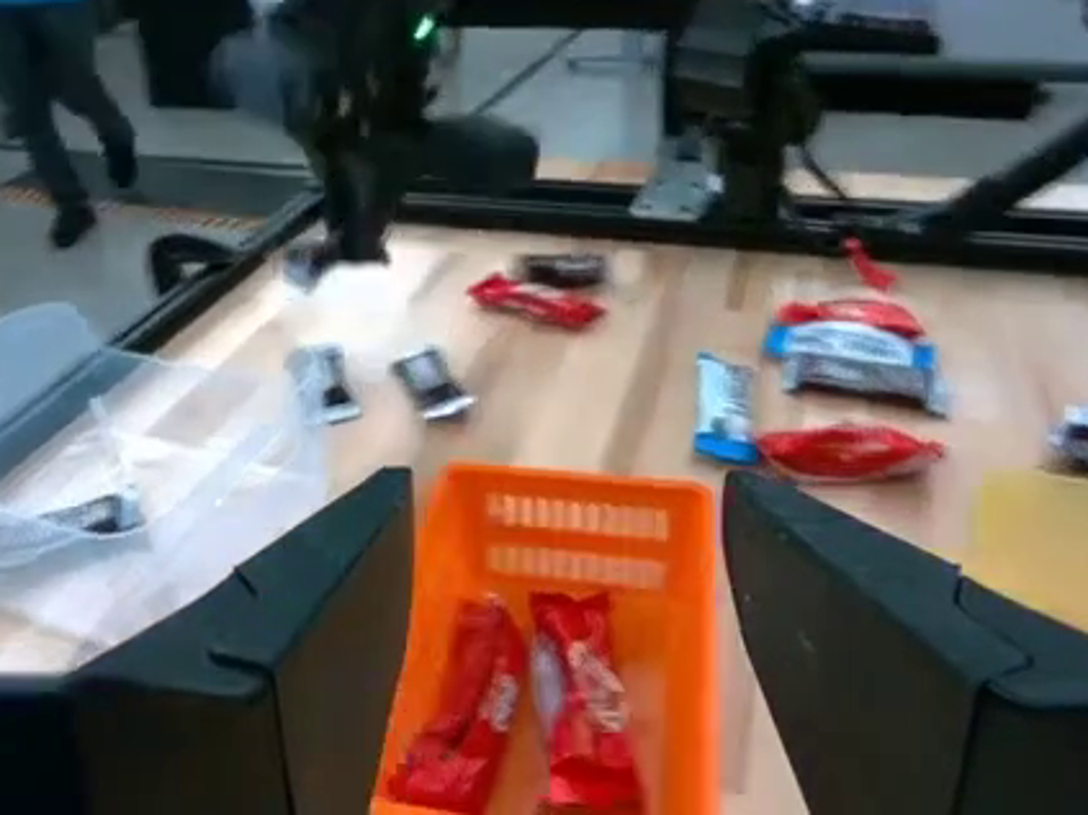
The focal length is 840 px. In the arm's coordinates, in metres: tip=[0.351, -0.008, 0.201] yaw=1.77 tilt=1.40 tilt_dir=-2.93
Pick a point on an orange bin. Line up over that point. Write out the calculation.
Orange bin: pixel (525, 530)
Going straight down, the gripper lands: below the image
Offset right in the image ≈ -0.004 m
Offset up in the image ≈ 0.188 m
Image right, in the arm's axes = (cos(yaw), sin(yaw)) = (cos(1.77), sin(1.77)) = (-0.198, 0.980)
Image up, in the arm's axes = (-sin(yaw), cos(yaw)) = (-0.980, -0.198)
Move = offset right × image right + offset up × image up = -0.004 × (-0.198, 0.980) + 0.188 × (-0.980, -0.198) = (-0.183, -0.041) m
Goal = tip + move = (0.351, -0.008) + (-0.183, -0.041) = (0.168, -0.049) m
Length of the move = √((-0.183)² + (-0.041)²) = 0.188 m
Lined up before moving (within 0.02 m)? 0.188 ≥ 0.02, so no
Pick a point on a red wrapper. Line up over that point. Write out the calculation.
Red wrapper: pixel (582, 703)
Going straight down, the gripper lands: below the image
Offset right in the image ≈ 0.014 m
Offset up in the image ≈ 0.110 m
Image right, in the arm's axes = (cos(yaw), sin(yaw)) = (cos(1.77), sin(1.77)) = (-0.198, 0.980)
Image up, in the arm's axes = (-sin(yaw), cos(yaw)) = (-0.980, -0.198)
Move = offset right × image right + offset up × image up = 0.014 × (-0.198, 0.980) + 0.110 × (-0.980, -0.198) = (-0.111, -0.008) m
Goal = tip + move = (0.351, -0.008) + (-0.111, -0.008) = (0.240, -0.016) m
Length of the move = √((-0.111)² + (-0.008)²) = 0.111 m
Lined up before moving (within 0.02 m)? 0.111 ≥ 0.02, so no
